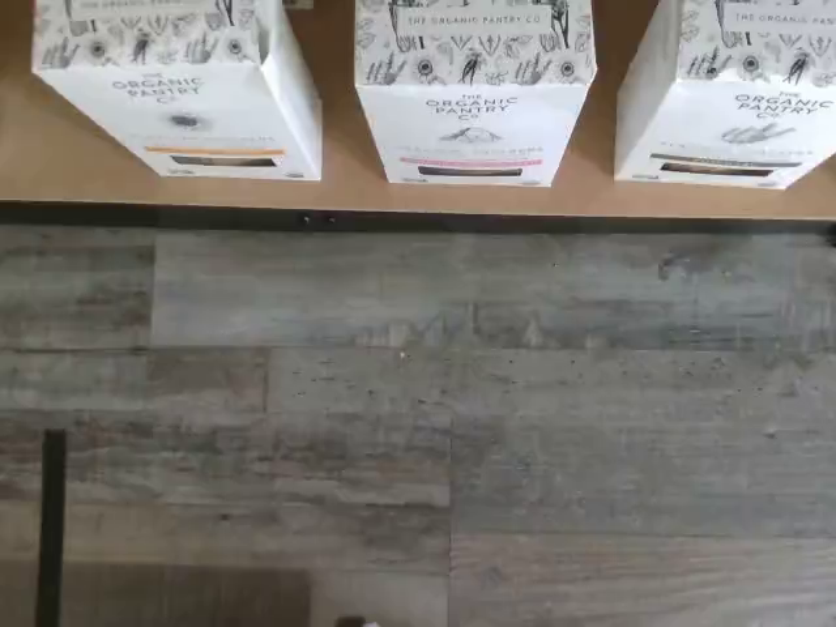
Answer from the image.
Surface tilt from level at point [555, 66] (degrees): 11 deg
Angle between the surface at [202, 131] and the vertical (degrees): 2 deg
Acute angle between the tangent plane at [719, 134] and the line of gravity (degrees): 0 deg
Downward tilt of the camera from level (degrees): 84 deg
